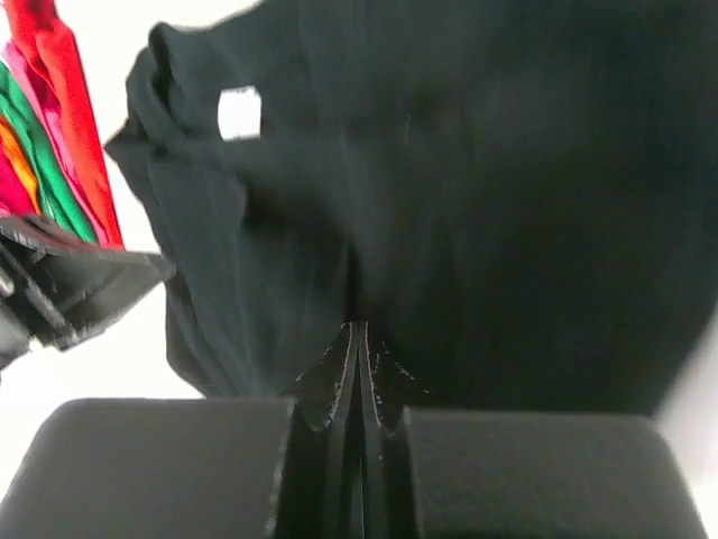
Q: In this image, is the surface at column 278, row 33 over 60 millimetres away from the camera?
A: No B: Yes
A: B
Q: What's the camera depth reading for the dark cloth at pixel column 505, row 202?
A: 428 millimetres B: 220 millimetres C: 113 millimetres
A: C
Q: how about the surface at column 100, row 208, is it farther than 220 millimetres from the camera
A: No B: Yes
A: B
Q: Assess if the surface at column 422, row 361 is at a larger distance from the camera than the surface at column 62, row 345.
A: No B: Yes
A: A
Q: Along the viewing direction, how far away is the surface at column 313, row 82?
A: 20 millimetres B: 38 millimetres C: 75 millimetres D: 146 millimetres
A: D
